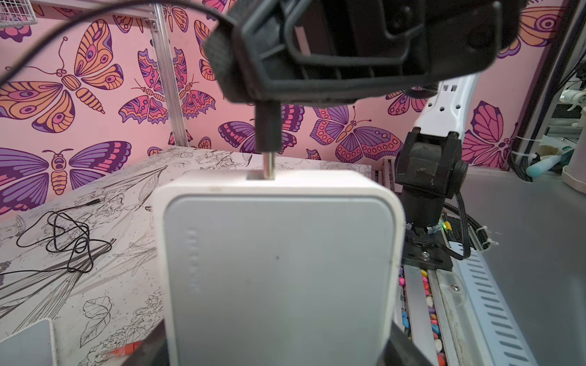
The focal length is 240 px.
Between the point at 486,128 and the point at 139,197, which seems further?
the point at 486,128

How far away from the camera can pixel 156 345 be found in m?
0.07

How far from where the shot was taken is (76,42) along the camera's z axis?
551 mm

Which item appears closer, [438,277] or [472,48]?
[472,48]

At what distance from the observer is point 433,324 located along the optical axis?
0.932ft

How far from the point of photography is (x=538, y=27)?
1.728 feet

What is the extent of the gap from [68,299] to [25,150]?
0.40 meters

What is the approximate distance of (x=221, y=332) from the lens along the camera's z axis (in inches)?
2.74

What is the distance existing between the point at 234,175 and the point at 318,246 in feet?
0.10

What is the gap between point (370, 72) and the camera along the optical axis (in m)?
0.08

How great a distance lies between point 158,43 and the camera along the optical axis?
2.473 feet

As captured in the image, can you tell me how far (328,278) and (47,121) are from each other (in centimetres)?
74.3

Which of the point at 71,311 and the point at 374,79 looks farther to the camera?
the point at 71,311

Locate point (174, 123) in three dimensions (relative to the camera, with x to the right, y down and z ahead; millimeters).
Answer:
(-447, -209, 858)

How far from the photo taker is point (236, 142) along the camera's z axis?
2.754ft

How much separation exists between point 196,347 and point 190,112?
0.90 m

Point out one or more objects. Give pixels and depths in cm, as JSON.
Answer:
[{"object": "black plug", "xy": [267, 133], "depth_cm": 6.9}, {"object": "white switch", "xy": [280, 278], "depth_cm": 6.8}]

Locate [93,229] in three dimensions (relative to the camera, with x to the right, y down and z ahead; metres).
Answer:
(-0.381, 0.083, 0.424)
